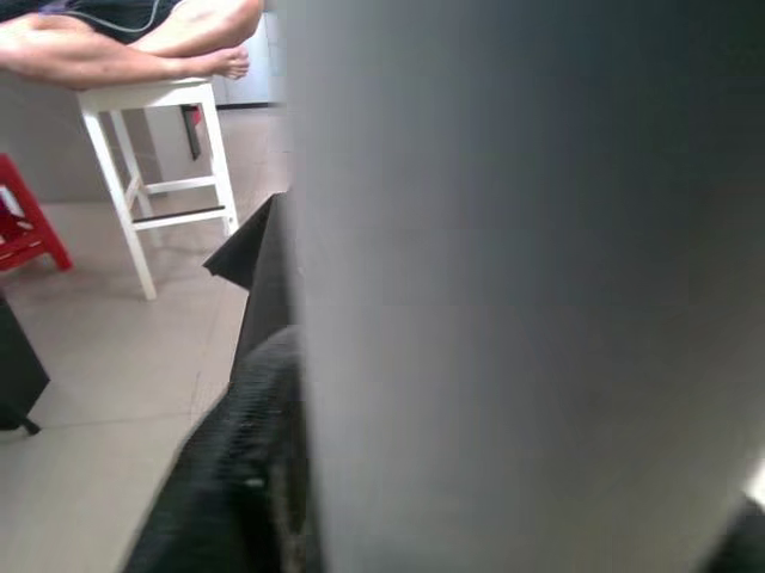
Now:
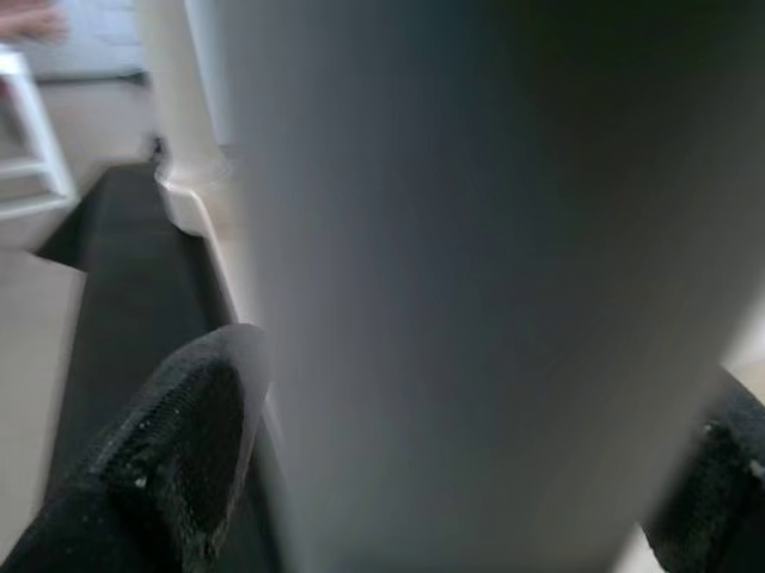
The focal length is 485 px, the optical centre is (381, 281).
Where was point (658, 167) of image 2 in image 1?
out of view
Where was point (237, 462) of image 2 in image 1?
on the gripper
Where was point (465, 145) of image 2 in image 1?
out of view
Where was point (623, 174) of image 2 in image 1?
out of view
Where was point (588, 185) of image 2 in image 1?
out of view
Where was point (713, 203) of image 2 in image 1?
out of view
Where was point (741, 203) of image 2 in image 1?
out of view
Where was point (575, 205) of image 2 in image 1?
out of view
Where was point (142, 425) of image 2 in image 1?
on the gripper
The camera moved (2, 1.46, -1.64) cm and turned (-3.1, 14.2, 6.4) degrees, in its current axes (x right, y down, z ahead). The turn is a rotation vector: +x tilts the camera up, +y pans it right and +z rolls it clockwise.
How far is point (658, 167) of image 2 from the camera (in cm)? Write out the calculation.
In image 1: out of view, so can't triangulate
Estimated depth ≈ 5.7 cm
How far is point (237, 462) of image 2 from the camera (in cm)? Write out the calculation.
In image 1: it moves with the camera, so can't triangulate
Estimated depth ≈ 8.8 cm
